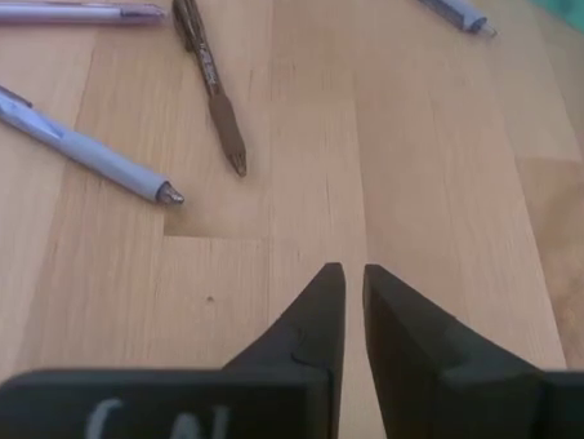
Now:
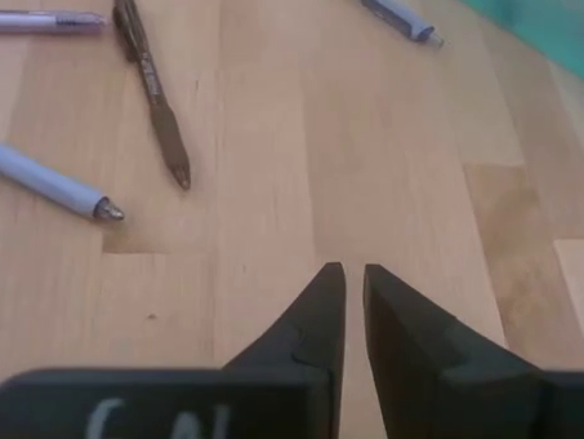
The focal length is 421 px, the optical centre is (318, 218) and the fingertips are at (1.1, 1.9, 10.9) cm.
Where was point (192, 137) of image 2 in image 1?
[248, 125]
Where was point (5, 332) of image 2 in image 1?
[76, 311]
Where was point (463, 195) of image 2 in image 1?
[516, 189]
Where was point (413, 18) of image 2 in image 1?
[465, 9]
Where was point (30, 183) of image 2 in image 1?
[97, 168]
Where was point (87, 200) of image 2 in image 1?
[150, 184]
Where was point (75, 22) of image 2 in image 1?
[138, 14]
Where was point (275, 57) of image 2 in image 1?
[327, 48]
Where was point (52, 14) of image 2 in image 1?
[116, 6]
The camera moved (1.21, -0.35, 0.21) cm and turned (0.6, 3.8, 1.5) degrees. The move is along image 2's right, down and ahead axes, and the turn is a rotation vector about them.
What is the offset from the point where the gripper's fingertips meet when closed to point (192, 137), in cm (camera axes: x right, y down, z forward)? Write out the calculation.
Match in image 1: (248, 125)
Lens distortion: small
Corrected for the turn = (248, 125) rotated by (-0.6, -3.8, -1.5) degrees = (217, 131)
Disparity in x = 217 - 192 = 25 px
Pixels from centre = 217 - 318 = -101 px
Depth = (focal length × move right - pixels from centre × move ahead) / disparity = (421 × 1.21 - (-101) × 0.21) / 25 = (509.41 - (-21.21)) / 25 = 530.62 / 25 = 21.2 cm
Right of the camera = (x - centre x) × depth / focal length = (192 - 318) × 21.2 / 421 = -6.3 cm
Down from the camera = (y - centre y) × depth / focal length = (137 - 218) × 21.2 / 421 = -4.1 cm
From the fingertips = (right, down, depth) - fingertips = (-6.3, -4.1, 21.2) - (1.1, 1.9, 10.9) = (-7.4, -6.0, 10.3) cm
Would closing now pinch that exact spot? no
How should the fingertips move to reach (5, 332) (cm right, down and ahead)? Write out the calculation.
Match in image 1: (76, 311)
Lens distortion: small
Corrected for the turn = (76, 311) rotated by (-0.6, -3.8, -1.5) degrees = (39, 327)
Disparity in x = 39 - 5 = 34 px
Pixels from centre = 39 - 318 = -279 px
Depth = (focal length × move right - pixels from centre × move ahead) / disparity = (421 × 1.21 - (-279) × 0.21) / 34 = (509.41 - (-58.59)) / 34 = 568 / 34 = 16.7 cm
Right of the camera = (x - centre x) × depth / focal length = (5 - 318) × 16.7 / 421 = -12.4 cm
Down from the camera = (y - centre y) × depth / focal length = (332 - 218) × 16.7 / 421 = 4.5 cm
From the fingertips = (right, down, depth) - fingertips = (-12.4, 4.5, 16.7) - (1.1, 1.9, 10.9) = (-13.5, 2.6, 5.8) cm
Would closing now pinch that exact spot? no
